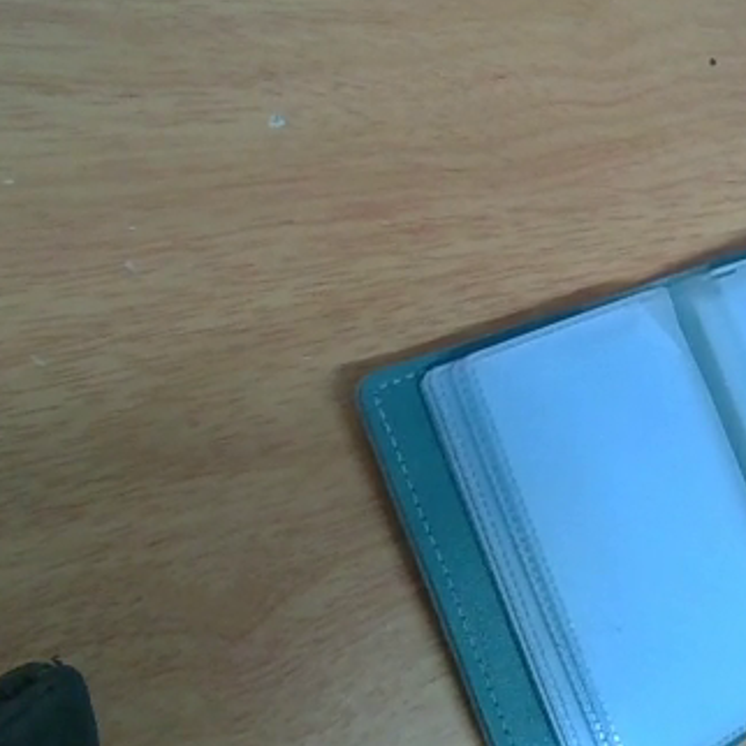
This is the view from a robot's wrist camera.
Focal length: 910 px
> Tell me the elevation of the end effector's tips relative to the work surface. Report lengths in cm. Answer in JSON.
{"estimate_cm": 8.1}
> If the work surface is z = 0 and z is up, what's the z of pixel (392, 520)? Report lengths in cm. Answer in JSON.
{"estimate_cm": 0.0}
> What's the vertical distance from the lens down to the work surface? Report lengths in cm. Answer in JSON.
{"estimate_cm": 17.0}
